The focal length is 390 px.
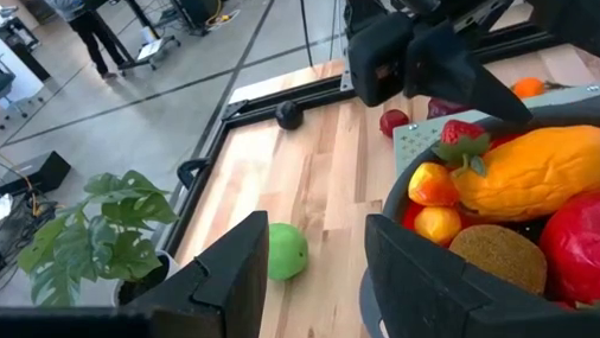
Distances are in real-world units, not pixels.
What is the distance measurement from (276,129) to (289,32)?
9.424ft

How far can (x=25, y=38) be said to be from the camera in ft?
17.509

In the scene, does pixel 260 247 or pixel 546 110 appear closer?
pixel 260 247

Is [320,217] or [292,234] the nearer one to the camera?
[292,234]

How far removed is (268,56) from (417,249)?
10.959 ft

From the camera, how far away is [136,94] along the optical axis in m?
3.875

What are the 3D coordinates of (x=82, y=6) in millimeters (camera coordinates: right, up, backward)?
(-2122, 1584, -3586)

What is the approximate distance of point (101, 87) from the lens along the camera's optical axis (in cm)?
453.1

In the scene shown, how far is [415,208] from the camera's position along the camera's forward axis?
27.7 centimetres

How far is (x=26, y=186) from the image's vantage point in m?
3.010

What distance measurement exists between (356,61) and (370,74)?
0.040ft

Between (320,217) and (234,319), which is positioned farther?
(320,217)

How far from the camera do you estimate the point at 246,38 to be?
148.97 inches

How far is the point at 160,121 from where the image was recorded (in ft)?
10.496

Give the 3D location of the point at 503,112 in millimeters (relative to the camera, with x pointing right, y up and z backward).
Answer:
(118, 33, -228)

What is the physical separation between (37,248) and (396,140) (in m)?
0.444

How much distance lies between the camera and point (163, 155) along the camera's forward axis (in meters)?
2.765

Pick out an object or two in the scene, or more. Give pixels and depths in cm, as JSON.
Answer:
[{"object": "plant", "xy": [102, 235], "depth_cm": 42.0}, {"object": "person", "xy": [77, 4], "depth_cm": 356.9}]
